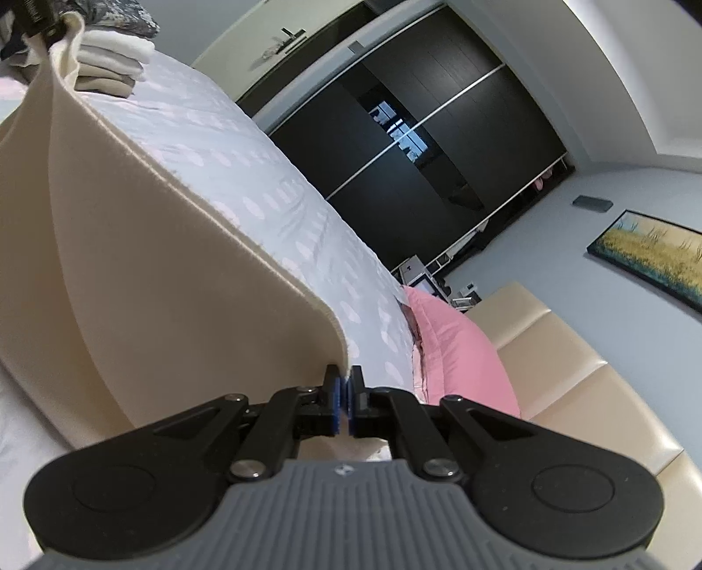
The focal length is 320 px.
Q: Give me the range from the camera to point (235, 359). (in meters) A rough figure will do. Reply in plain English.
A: The camera sees point (235, 359) at a depth of 0.13 meters.
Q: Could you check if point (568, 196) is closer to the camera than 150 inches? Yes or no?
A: yes
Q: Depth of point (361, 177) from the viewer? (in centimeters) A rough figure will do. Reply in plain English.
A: Measured from the camera, point (361, 177) is 244 centimeters away.
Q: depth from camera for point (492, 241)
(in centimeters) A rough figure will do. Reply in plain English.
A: The range from the camera to point (492, 241) is 255 centimeters.
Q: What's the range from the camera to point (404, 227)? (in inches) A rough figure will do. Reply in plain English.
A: The camera is separated from point (404, 227) by 100 inches.
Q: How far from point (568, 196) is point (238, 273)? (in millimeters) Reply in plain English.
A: A straight line from point (238, 273) to point (568, 196) would be 2764 millimeters long.
